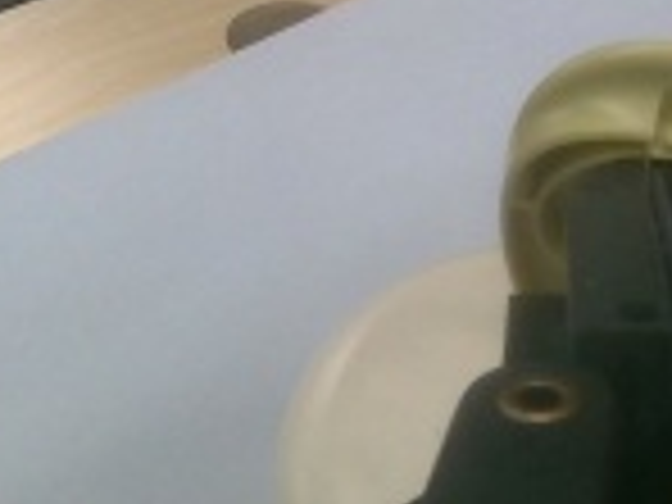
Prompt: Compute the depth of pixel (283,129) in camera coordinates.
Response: 13.6 inches

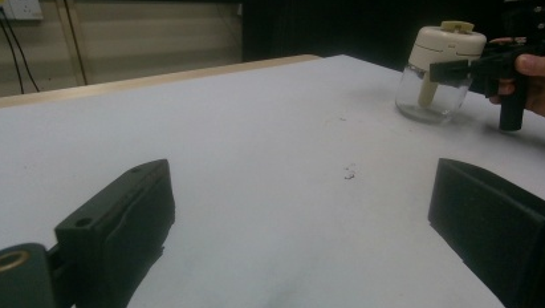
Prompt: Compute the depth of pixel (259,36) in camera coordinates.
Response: 57.4 inches

